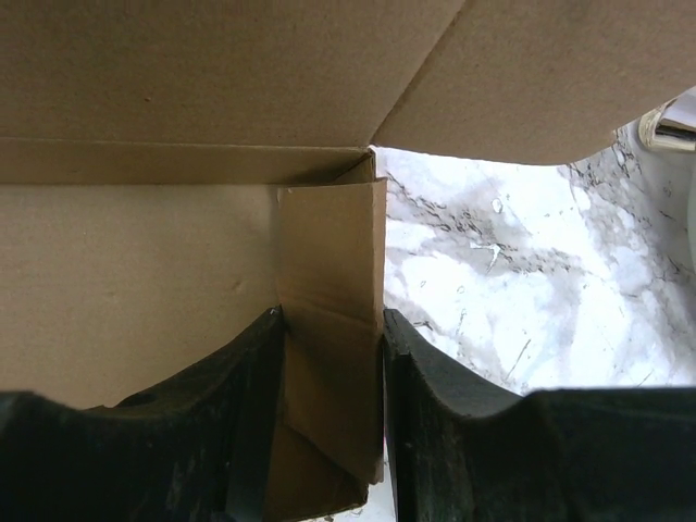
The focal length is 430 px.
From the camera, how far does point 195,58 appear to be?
0.244 ft

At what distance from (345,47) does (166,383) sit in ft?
0.237

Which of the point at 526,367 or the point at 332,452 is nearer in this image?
the point at 332,452

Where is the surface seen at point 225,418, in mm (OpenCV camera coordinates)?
(-22, 27, 75)

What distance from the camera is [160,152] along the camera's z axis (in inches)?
4.38

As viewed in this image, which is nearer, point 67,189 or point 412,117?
point 412,117

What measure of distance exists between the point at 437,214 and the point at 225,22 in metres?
0.123

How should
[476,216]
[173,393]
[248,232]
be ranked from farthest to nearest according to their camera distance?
[476,216] → [248,232] → [173,393]

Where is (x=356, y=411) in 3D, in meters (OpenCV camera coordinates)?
(0.002, 0.044, 0.126)

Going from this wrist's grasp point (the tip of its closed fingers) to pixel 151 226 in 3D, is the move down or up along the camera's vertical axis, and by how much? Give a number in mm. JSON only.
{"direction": "up", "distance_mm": 30}

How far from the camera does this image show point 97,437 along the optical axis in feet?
0.138

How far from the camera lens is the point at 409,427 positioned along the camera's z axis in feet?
0.268

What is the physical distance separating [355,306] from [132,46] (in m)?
0.079

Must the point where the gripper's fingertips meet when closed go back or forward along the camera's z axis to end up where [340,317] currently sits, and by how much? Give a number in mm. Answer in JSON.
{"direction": "back", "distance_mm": 23}

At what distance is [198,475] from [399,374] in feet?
0.153

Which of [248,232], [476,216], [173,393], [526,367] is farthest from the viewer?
[526,367]

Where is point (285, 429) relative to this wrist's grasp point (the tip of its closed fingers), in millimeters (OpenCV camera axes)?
(-17, 42, 5)

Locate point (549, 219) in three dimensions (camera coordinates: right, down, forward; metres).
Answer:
(0.091, -0.020, 0.194)

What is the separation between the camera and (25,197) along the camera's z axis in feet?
0.428

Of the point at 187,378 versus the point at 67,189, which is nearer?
the point at 187,378

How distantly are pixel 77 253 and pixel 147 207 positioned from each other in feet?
0.086

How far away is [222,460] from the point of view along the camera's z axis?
72 millimetres

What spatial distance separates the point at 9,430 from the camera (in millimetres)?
32

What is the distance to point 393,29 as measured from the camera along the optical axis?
7.3 centimetres

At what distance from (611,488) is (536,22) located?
2.86 inches

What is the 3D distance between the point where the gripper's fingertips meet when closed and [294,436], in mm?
45

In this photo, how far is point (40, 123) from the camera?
91 mm
